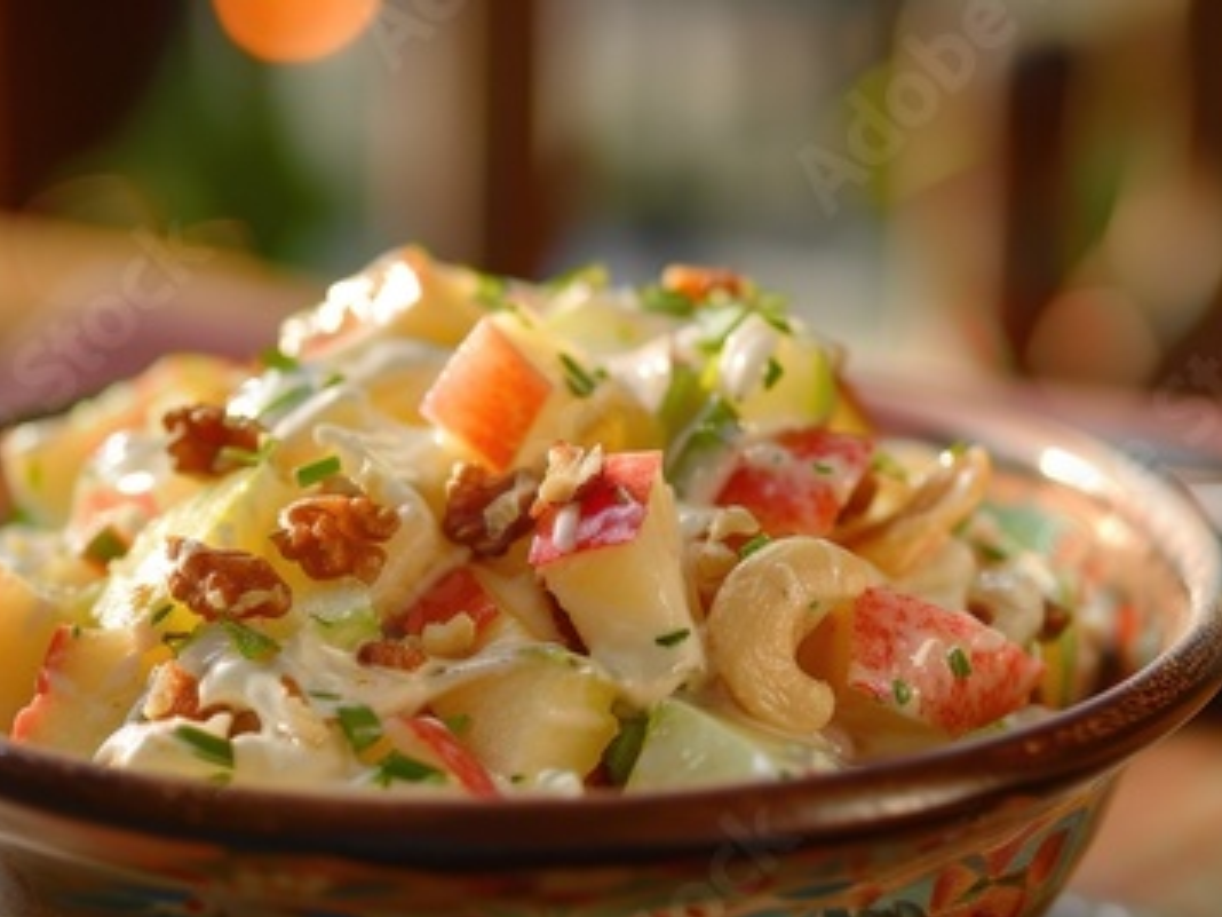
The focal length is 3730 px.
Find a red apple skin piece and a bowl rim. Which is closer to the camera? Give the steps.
Red apple skin piece: at (928, 661), depth ≈ 43.1 cm
Bowl rim: at (537, 815), depth ≈ 37.4 cm
Compare the depths: 37.4 < 43.1
Answer: bowl rim
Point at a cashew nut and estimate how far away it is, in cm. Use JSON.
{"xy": [780, 626], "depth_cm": 42.2}
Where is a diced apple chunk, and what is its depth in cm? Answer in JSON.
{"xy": [623, 575], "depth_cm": 42.1}
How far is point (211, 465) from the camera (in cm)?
45.2
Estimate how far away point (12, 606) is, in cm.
43.9
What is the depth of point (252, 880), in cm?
38.3
